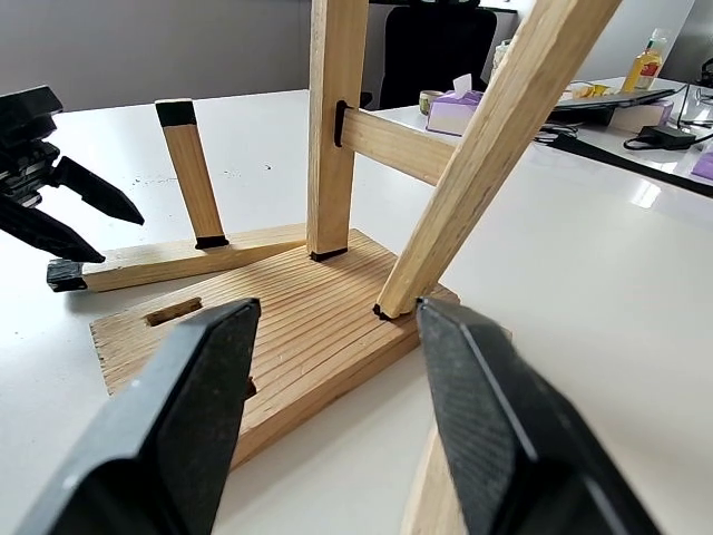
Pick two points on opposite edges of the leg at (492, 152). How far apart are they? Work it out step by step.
True span ≈ 2.8 cm
Opposite edges: (465, 135), (513, 166)
Span in the image = √((513 − 465)² + (166 − 135)²) = 57 px
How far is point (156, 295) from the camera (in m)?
0.270
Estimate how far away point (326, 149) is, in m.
0.235
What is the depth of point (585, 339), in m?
0.258
